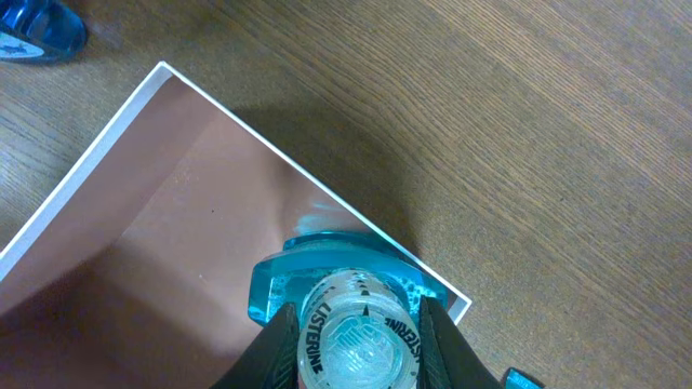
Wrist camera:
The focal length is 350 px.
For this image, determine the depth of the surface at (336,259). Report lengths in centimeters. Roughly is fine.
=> about 15 cm
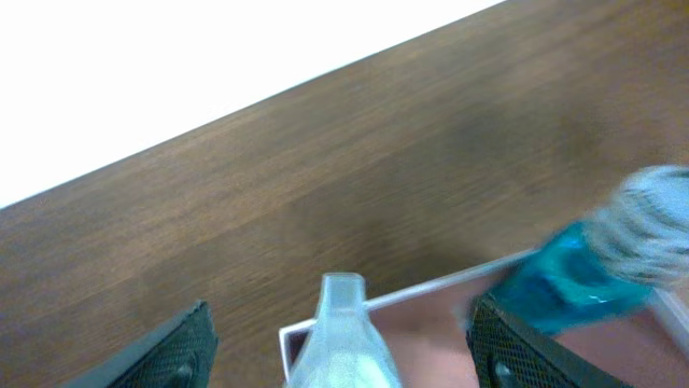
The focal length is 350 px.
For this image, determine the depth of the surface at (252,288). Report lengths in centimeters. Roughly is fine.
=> about 29 cm
